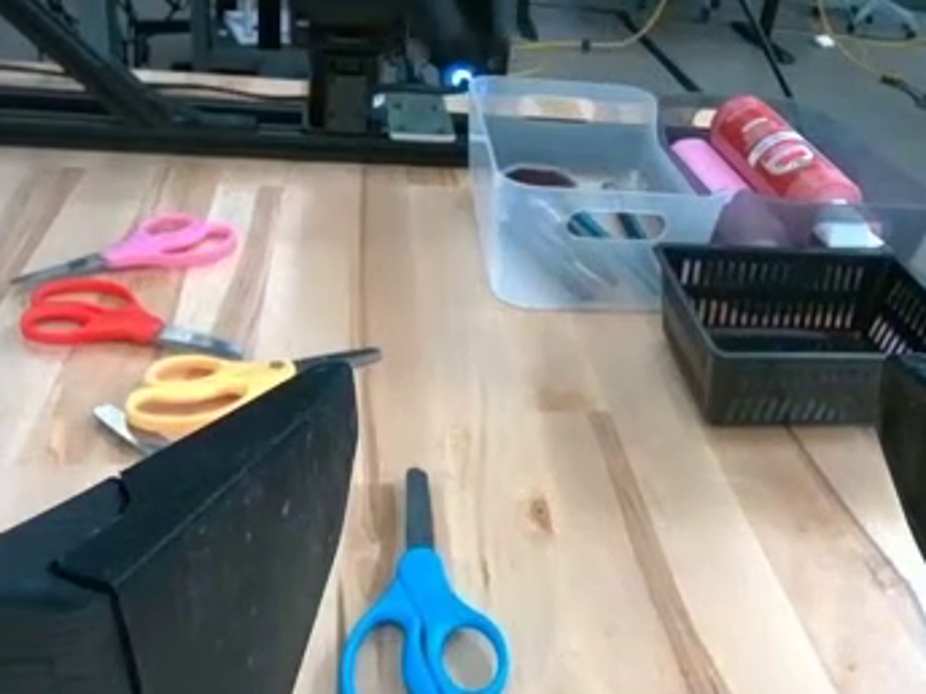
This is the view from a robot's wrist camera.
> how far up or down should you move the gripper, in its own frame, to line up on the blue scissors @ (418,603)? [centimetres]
17.3cm down
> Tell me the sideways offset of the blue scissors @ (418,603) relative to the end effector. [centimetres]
6.1cm to the left
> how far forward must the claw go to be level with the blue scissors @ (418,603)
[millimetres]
157mm
